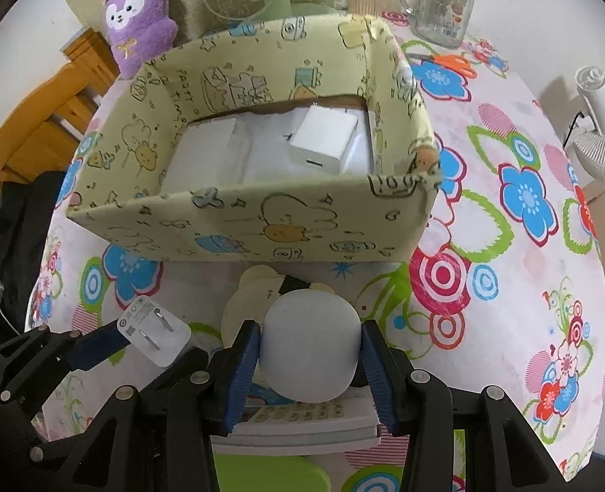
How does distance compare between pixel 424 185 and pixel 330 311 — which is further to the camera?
pixel 330 311

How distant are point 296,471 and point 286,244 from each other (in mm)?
155

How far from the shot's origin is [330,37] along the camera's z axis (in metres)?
0.143

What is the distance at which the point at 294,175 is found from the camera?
0.195m

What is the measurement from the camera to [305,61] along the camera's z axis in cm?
16.5

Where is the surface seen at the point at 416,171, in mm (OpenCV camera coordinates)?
(43, -29, 90)

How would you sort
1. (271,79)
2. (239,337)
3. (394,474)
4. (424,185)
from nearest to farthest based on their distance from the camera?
1. (424,185)
2. (239,337)
3. (394,474)
4. (271,79)

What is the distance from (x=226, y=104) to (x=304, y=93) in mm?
70

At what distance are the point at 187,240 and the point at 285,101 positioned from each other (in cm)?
15.7

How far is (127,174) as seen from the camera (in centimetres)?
15.0

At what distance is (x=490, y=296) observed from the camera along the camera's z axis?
154mm

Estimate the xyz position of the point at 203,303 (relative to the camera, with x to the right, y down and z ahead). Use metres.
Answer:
(-0.074, 0.042, 0.181)

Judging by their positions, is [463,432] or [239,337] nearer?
[239,337]

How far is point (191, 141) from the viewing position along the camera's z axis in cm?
18.2

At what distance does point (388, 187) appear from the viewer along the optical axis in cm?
8.2

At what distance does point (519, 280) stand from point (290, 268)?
0.601 ft

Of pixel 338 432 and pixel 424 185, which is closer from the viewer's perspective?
pixel 424 185

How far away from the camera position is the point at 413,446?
0.048 m

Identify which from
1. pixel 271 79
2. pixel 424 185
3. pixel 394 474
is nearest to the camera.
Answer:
pixel 424 185

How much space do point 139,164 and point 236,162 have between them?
0.252 feet

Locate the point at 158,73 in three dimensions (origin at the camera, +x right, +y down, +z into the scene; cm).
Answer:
(-12.4, -15.0, 16.2)

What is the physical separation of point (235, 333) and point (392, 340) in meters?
0.104

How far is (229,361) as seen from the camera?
0.274ft
